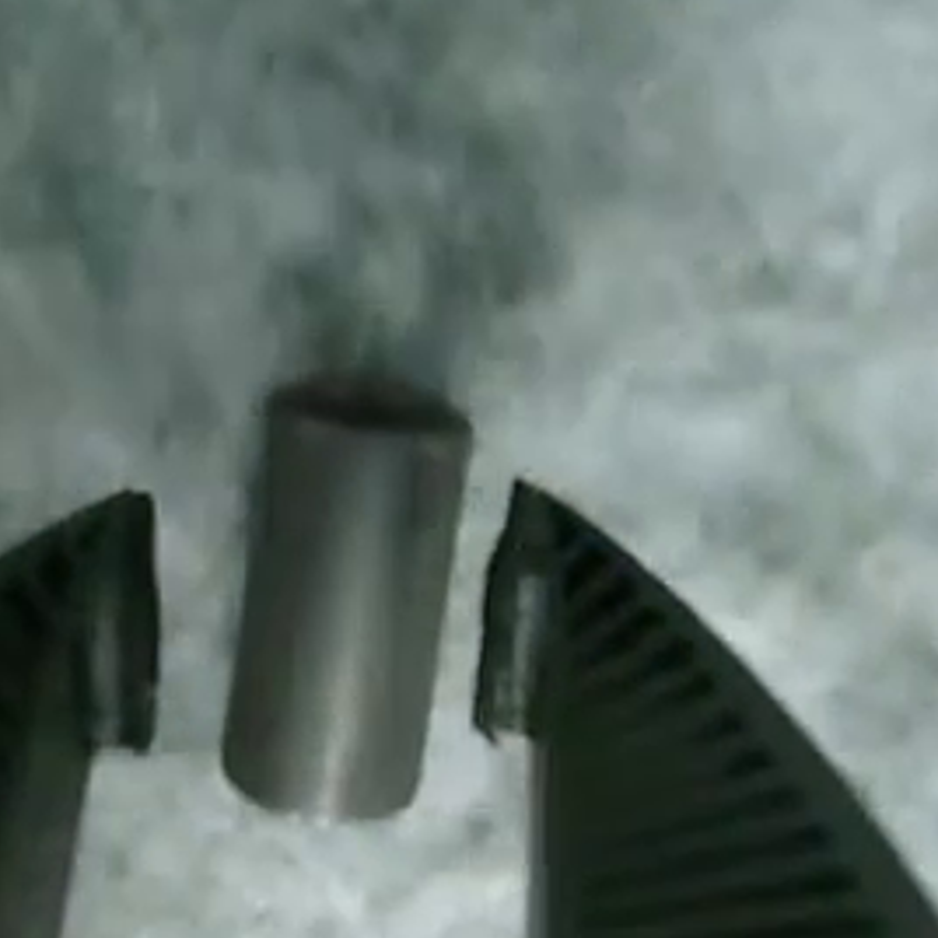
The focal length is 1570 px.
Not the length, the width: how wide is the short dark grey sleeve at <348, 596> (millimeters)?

I'd estimate 17 mm.

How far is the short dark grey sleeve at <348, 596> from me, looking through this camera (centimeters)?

The depth is 12.9 cm.

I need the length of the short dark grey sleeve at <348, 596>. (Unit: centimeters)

3.6 cm.

